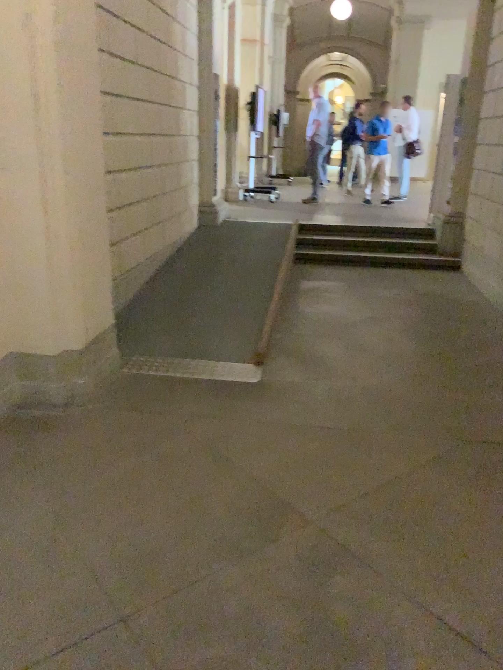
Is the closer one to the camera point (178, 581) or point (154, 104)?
point (178, 581)

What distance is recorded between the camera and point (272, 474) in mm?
2611

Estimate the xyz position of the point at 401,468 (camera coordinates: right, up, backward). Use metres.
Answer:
(0.72, -0.68, -2.68)

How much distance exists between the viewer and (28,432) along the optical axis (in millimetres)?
2893

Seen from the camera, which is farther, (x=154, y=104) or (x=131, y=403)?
(x=154, y=104)

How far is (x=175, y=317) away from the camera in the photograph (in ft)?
14.8

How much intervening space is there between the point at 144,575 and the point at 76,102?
231 cm

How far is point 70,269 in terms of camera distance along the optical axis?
121 inches

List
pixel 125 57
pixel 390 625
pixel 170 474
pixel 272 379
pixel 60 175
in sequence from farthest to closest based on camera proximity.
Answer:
pixel 125 57, pixel 272 379, pixel 60 175, pixel 170 474, pixel 390 625

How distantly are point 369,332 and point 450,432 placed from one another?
158cm

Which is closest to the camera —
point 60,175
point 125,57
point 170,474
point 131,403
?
point 170,474

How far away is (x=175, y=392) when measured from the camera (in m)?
3.40

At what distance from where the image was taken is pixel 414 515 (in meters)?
2.34

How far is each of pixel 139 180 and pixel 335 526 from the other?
335 centimetres

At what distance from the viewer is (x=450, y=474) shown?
2641mm

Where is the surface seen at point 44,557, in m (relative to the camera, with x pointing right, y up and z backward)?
(-0.76, -0.85, -2.06)

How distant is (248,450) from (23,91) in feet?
6.72

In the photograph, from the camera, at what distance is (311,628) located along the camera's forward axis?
1790 mm

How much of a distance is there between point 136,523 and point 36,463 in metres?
0.68

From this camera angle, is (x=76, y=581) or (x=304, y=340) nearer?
(x=76, y=581)

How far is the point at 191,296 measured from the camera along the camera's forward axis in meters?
4.92

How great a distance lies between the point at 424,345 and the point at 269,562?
265cm

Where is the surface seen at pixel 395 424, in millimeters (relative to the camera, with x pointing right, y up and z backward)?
(806, -536, -3102)
